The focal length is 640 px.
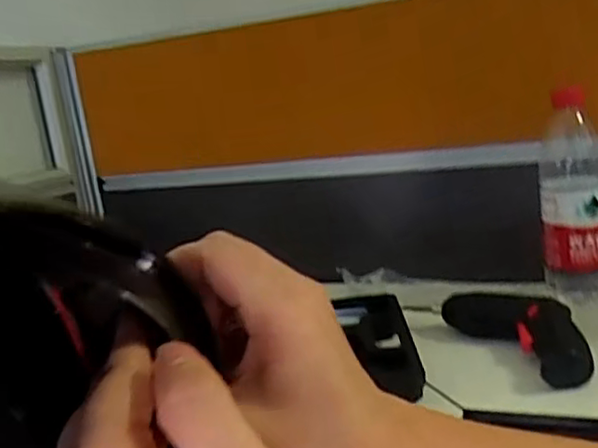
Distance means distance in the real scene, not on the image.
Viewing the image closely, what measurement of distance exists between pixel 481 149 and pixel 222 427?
626 millimetres

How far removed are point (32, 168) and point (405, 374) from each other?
65.4 centimetres

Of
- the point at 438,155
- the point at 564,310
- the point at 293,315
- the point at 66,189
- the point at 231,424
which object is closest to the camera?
the point at 231,424

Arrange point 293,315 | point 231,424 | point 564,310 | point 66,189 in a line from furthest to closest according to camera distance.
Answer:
point 66,189, point 564,310, point 293,315, point 231,424

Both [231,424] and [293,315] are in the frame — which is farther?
[293,315]

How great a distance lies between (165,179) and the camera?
924mm

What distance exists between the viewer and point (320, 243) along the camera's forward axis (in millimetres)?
865

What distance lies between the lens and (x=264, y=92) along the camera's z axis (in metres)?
0.84

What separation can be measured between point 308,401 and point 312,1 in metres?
0.62

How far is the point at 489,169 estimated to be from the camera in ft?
2.43

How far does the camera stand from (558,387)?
1.641ft

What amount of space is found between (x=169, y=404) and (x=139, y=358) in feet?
0.14

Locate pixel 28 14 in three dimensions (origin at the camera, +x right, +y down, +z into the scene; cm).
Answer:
(-32.3, -25.1, 77.3)

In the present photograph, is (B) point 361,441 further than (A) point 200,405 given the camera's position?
Yes

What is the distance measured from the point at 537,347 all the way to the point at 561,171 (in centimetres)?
21.7

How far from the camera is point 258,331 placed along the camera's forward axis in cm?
22.2

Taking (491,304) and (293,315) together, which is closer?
(293,315)

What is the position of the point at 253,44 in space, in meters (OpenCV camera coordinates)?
(-0.056, -0.221, 0.782)

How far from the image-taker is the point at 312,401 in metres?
0.22

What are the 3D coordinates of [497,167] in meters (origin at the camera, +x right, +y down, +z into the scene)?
(0.231, -0.066, 0.734)

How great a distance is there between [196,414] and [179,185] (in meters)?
0.78

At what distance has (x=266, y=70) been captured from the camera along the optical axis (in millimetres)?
802

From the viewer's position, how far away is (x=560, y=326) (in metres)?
0.57
